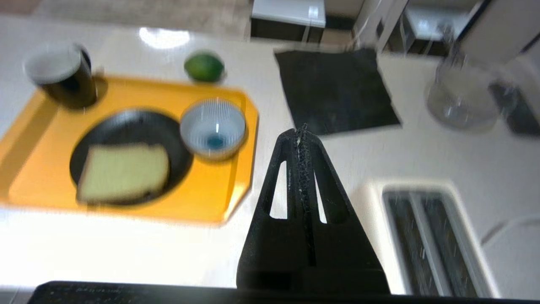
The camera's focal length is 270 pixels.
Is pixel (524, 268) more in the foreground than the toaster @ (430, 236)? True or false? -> false
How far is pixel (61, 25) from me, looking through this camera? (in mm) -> 658 millimetres
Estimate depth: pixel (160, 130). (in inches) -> 20.1 inches
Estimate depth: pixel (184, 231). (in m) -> 0.440 metres
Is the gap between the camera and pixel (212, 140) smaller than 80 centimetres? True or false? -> true
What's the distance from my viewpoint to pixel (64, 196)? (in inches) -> 17.5 inches
